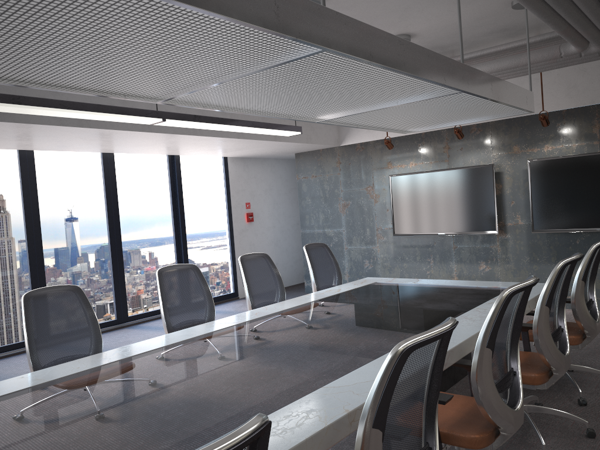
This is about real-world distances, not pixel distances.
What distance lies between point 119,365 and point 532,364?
2552 millimetres

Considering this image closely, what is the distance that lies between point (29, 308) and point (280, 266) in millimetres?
7107

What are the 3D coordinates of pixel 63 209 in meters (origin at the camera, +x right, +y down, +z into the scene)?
(-3.22, -0.21, 7.08)

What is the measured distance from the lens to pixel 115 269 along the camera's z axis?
7625 millimetres

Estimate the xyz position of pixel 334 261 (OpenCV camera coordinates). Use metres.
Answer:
(0.38, 0.40, 5.72)

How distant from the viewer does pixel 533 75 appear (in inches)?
265

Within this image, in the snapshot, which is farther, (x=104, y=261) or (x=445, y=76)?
(x=104, y=261)

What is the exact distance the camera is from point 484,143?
720 centimetres

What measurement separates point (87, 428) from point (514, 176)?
6329 millimetres

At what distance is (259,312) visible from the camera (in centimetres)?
416

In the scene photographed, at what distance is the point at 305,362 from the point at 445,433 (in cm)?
77

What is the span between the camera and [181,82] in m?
2.90

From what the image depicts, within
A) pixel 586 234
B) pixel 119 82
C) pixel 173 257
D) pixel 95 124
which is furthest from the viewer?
pixel 173 257

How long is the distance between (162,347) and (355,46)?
2147 millimetres

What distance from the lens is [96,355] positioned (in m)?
3.21

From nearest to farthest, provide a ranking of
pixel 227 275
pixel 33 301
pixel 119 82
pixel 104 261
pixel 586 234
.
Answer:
pixel 119 82 → pixel 33 301 → pixel 586 234 → pixel 104 261 → pixel 227 275

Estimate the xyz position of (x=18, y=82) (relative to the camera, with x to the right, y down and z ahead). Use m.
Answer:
(-1.43, -0.72, 2.64)

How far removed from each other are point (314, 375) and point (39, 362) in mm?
1835

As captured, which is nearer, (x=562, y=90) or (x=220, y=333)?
(x=220, y=333)

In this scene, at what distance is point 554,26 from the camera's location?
156 inches

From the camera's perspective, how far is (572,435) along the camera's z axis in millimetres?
3283

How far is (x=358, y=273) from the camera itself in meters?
8.70
